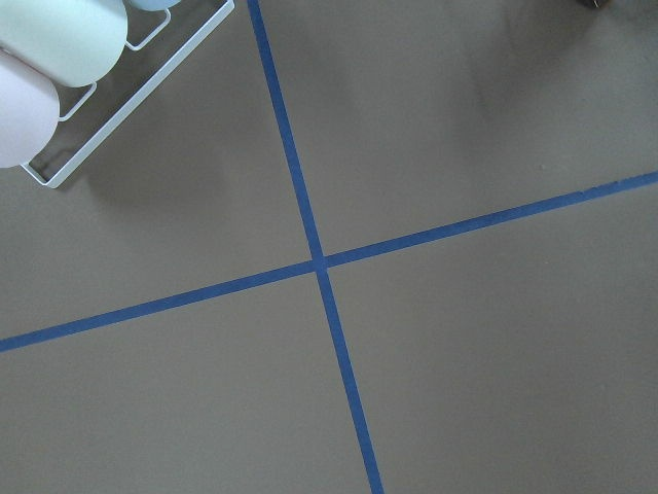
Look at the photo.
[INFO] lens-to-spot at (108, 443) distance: 397 millimeters.
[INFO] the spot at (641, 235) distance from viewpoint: 408 millimeters.
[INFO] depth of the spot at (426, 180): 410 millimeters.
